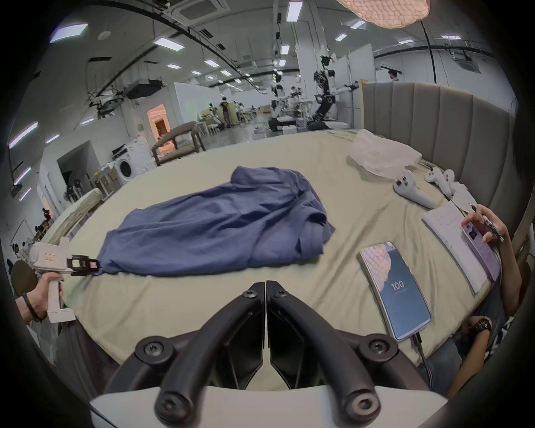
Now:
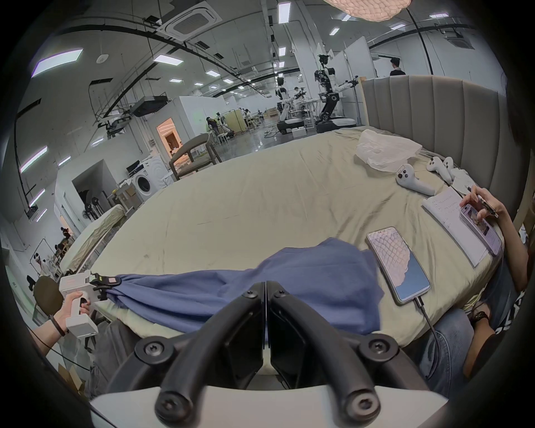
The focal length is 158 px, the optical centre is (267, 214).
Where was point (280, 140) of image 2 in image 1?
[270, 136]
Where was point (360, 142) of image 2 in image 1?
[356, 142]
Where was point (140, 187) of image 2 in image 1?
[121, 171]
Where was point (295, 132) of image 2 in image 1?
[286, 130]
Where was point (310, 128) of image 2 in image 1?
[302, 127]
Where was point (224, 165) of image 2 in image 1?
[208, 153]
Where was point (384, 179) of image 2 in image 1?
[380, 185]
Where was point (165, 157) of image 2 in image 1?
[151, 143]
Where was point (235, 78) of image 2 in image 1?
[233, 71]
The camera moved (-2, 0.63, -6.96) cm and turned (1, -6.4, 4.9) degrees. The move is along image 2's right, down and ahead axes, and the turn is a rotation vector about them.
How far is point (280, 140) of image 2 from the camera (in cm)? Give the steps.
Same point in image 1: (270, 136)
Lens distortion: too large to triangulate
Estimated depth ≈ 354.3 cm
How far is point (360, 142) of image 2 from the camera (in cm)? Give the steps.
Same point in image 1: (356, 142)
Lens distortion: too large to triangulate
Estimated depth ≈ 51.1 cm
